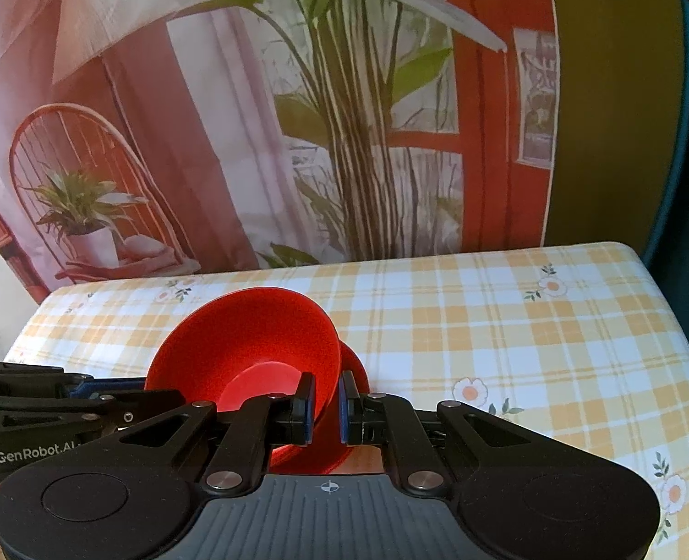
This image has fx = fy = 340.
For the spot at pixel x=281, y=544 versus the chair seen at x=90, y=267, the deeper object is the chair seen at x=90, y=267.
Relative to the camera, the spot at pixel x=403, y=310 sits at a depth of 31.0 cm.
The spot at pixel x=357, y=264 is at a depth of 38.7 cm.
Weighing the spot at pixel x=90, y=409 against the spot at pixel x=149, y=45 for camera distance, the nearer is the spot at pixel x=90, y=409.
